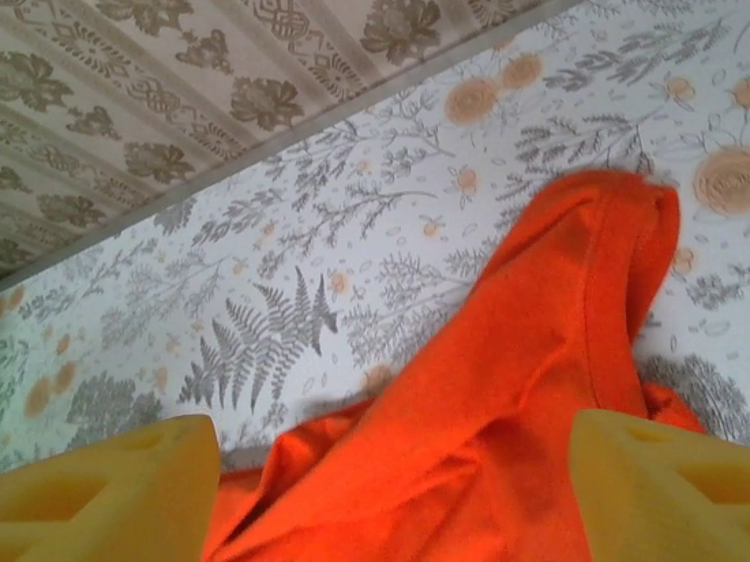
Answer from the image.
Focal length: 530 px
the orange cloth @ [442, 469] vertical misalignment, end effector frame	Down 6 inches.
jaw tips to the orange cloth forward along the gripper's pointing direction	5 inches.
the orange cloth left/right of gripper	Right.
